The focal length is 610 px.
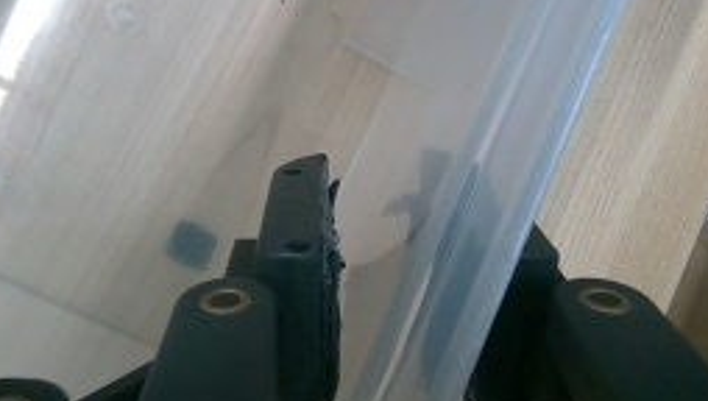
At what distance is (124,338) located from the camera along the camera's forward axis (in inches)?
5.94

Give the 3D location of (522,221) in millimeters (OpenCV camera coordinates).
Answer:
(21, 3, 78)

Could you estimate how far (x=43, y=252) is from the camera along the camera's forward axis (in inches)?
5.84

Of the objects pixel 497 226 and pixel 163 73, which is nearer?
pixel 497 226

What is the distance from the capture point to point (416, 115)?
0.164 meters

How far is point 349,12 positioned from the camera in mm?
163

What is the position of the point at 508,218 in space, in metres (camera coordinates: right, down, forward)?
(0.020, 0.002, 0.078)

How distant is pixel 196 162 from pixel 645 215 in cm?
12.6

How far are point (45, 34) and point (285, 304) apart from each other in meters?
0.111

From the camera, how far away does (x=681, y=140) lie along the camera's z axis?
17.8 cm

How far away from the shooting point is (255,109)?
0.518ft

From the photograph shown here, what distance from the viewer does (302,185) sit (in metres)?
0.102

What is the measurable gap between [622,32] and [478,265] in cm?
12.8

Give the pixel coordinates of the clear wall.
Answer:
(522,93)

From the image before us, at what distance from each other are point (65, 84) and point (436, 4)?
9.9 cm

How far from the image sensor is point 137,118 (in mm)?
153

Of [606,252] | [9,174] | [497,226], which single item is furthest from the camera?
[606,252]

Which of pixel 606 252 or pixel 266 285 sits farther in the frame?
pixel 606 252
